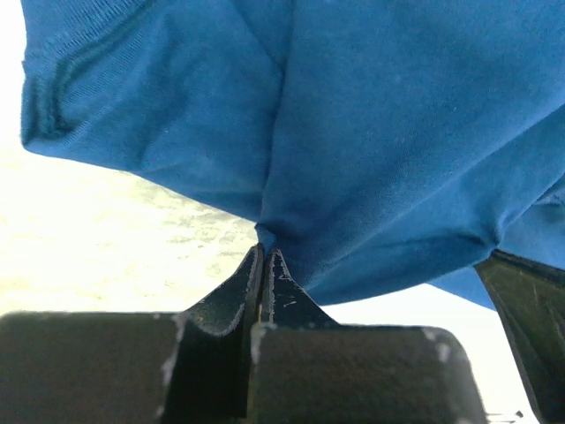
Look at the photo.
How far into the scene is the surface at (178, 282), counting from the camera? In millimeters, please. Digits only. 194
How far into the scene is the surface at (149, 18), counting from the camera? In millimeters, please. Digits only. 109
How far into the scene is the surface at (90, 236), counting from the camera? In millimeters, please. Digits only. 162
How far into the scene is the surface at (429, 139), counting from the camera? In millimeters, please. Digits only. 140
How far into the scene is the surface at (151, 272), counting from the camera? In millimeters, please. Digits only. 185
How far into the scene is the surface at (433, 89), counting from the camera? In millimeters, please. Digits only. 135
